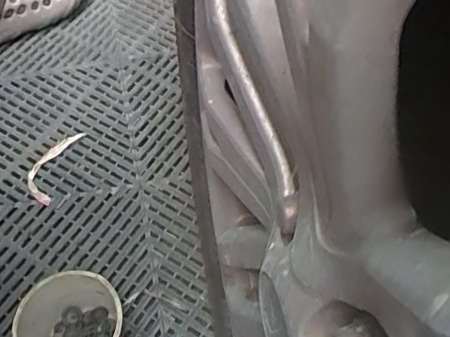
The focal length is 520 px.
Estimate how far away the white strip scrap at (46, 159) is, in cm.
61.1
